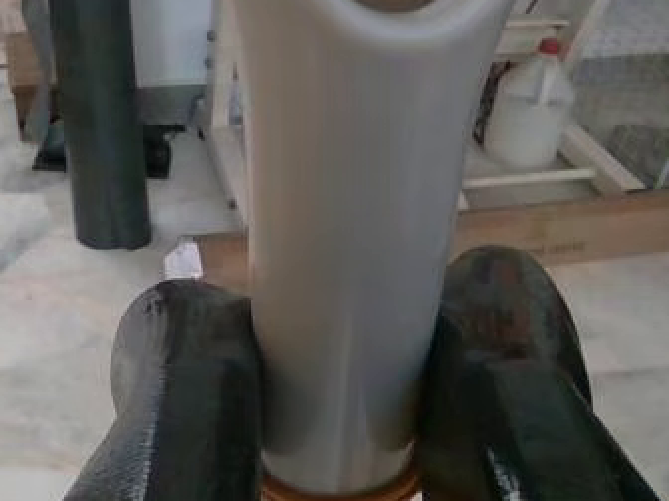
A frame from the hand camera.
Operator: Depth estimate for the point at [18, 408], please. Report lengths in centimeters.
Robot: 103.3 centimeters
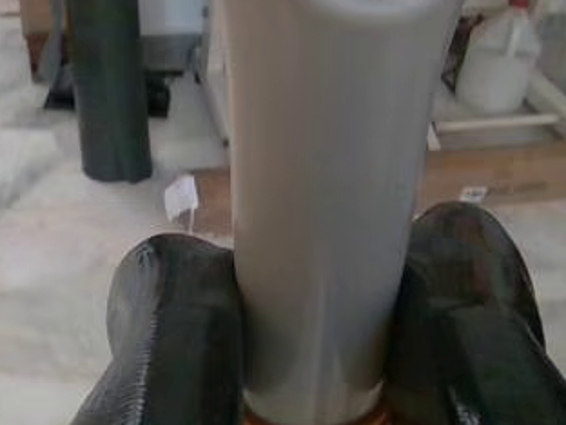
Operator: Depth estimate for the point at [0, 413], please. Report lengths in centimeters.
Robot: 93.5 centimeters
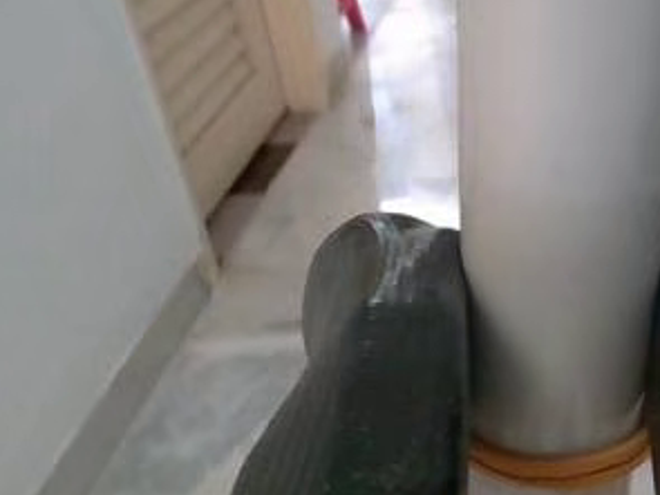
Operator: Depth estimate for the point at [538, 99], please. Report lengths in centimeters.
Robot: 7.1 centimeters
